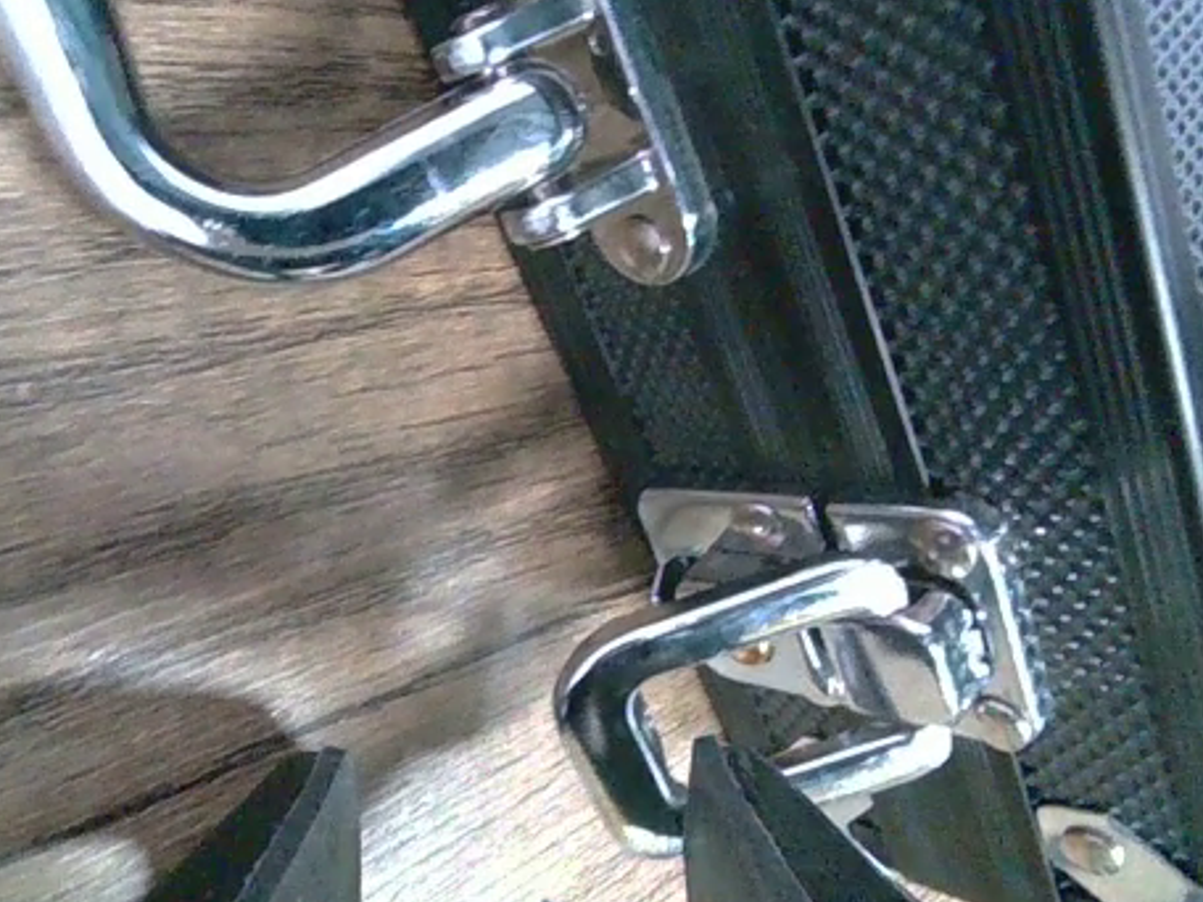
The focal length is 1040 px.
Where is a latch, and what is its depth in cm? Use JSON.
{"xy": [879, 610], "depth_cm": 9.5}
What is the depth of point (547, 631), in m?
0.117
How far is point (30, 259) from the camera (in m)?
0.082
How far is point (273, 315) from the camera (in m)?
0.095
